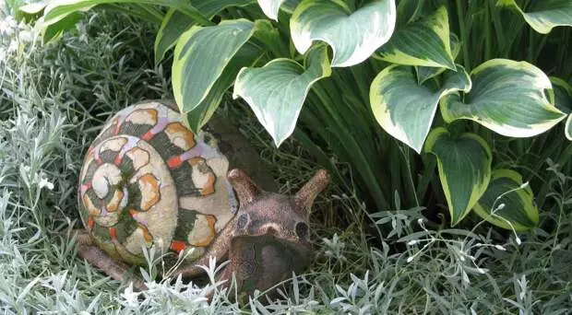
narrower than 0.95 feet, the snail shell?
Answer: yes
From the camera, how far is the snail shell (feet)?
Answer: 6.0
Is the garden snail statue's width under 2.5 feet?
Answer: yes
